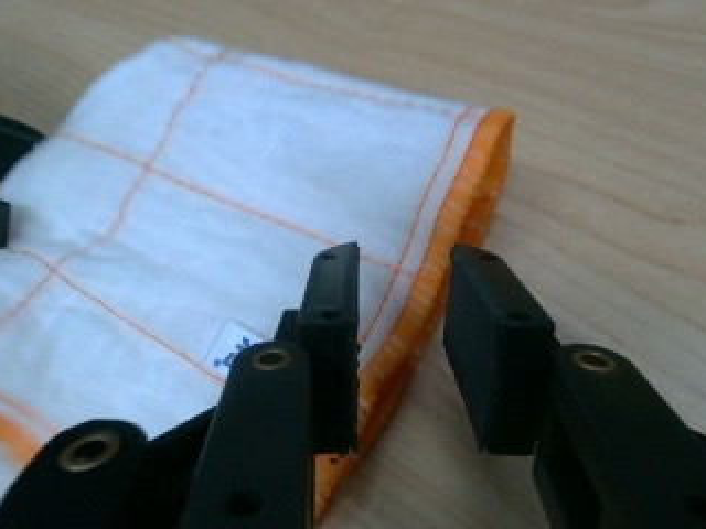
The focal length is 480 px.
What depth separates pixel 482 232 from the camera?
0.470 feet

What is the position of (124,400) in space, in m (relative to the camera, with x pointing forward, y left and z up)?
(0.101, 0.048, -0.029)

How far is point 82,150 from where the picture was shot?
158mm

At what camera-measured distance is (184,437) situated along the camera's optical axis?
6.4cm

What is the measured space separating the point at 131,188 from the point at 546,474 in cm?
13.5

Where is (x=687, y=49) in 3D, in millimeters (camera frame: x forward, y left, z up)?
(170, -120, 77)

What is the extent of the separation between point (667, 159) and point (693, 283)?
44 millimetres

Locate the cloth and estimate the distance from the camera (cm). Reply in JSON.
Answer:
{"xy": [221, 166], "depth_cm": 13.9}

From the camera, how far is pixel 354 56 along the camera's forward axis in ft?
0.654

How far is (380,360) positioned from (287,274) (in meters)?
0.032

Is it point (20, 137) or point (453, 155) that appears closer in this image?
point (453, 155)

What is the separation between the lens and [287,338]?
7.9cm

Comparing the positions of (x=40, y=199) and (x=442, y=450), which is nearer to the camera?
(x=442, y=450)

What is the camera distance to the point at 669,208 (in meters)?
0.141

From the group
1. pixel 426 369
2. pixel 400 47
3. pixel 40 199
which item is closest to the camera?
pixel 426 369

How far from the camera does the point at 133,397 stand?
0.101 m

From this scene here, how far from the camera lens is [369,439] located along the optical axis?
0.121m

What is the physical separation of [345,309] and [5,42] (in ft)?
0.936
